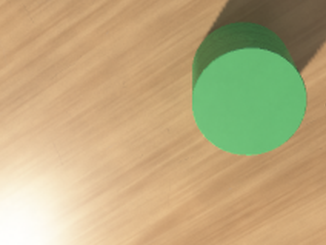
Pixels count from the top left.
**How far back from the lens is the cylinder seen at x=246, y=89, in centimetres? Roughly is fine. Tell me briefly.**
I'd estimate 27 centimetres.

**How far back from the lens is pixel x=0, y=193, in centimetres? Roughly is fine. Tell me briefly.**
I'd estimate 35 centimetres.

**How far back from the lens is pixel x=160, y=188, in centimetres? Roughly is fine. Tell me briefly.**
I'd estimate 35 centimetres.

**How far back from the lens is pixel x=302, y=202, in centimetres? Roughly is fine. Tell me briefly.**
I'd estimate 35 centimetres.

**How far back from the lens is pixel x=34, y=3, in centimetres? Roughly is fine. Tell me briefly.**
I'd estimate 31 centimetres.

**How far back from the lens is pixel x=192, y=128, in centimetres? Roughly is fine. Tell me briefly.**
I'd estimate 33 centimetres.

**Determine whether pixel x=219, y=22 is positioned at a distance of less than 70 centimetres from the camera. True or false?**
True.

